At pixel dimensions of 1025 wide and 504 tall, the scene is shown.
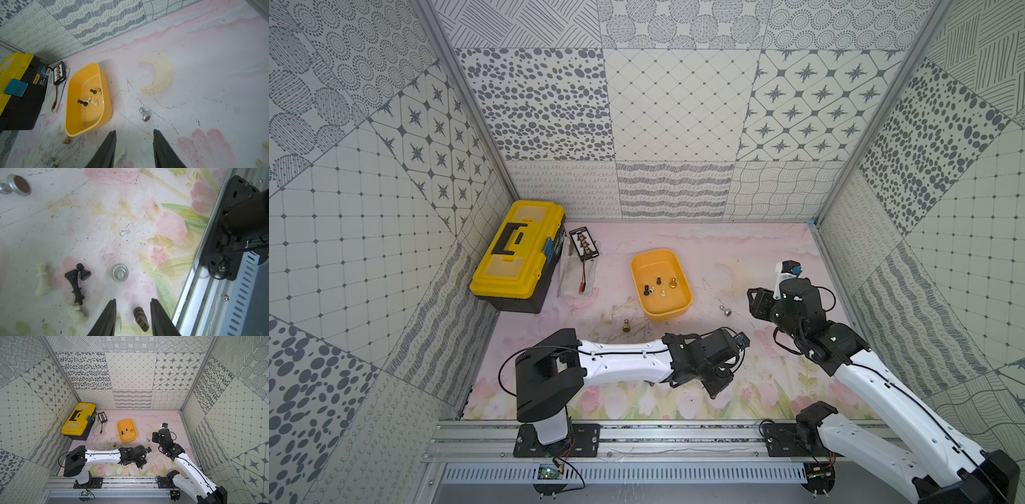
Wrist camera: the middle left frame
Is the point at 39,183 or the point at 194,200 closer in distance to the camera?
the point at 39,183

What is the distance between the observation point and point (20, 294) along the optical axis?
0.144 meters

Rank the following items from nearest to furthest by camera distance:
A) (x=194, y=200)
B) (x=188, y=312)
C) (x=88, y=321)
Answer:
(x=88, y=321) → (x=188, y=312) → (x=194, y=200)

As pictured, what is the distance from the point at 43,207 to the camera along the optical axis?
0.157 m

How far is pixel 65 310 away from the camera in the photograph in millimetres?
152

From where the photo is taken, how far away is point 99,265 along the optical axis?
0.165 meters

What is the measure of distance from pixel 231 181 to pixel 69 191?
0.319 metres

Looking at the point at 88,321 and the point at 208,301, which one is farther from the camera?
the point at 208,301

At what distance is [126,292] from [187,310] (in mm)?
110

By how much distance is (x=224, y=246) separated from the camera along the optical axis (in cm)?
18.3

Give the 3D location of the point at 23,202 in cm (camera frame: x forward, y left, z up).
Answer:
(15.3, 17.2, 7.2)

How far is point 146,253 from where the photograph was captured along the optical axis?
179mm

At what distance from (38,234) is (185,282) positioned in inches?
9.85

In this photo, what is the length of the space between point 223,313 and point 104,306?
210mm

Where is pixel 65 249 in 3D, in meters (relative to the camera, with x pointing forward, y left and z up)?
(0.158, 0.107, 0.003)

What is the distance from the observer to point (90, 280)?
0.527 feet

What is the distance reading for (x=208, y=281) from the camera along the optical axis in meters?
0.192

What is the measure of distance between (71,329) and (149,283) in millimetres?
130

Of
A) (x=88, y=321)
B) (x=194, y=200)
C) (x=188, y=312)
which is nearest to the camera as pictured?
(x=88, y=321)

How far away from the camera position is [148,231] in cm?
18.2

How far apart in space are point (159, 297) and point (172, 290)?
26mm

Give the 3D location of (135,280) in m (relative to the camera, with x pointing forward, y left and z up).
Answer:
(0.172, -0.001, -0.043)

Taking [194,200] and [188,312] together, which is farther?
[194,200]
